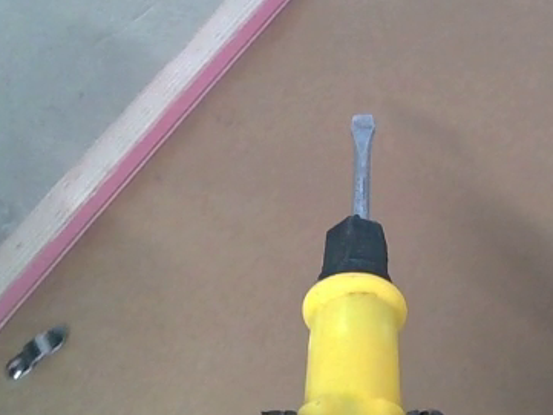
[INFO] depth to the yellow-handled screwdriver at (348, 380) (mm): 90
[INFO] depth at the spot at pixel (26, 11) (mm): 298
